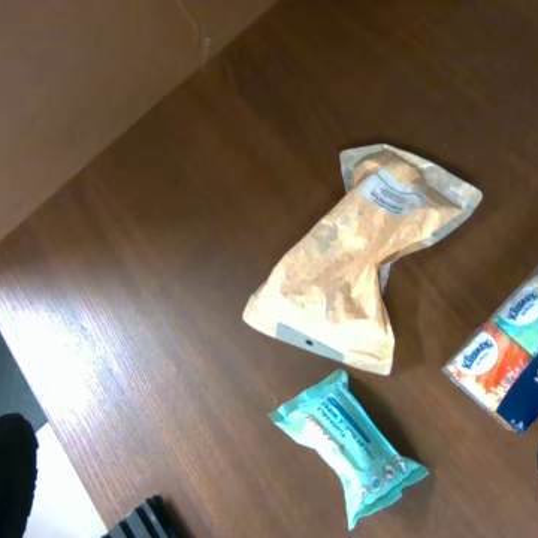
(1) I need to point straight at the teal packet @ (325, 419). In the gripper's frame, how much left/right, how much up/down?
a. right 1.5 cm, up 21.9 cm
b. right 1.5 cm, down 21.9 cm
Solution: b
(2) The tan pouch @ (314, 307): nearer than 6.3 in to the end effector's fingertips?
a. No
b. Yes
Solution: a
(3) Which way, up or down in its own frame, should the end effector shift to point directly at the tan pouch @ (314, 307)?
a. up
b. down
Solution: b
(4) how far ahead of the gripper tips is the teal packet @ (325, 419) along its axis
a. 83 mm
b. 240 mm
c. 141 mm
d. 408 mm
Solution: b
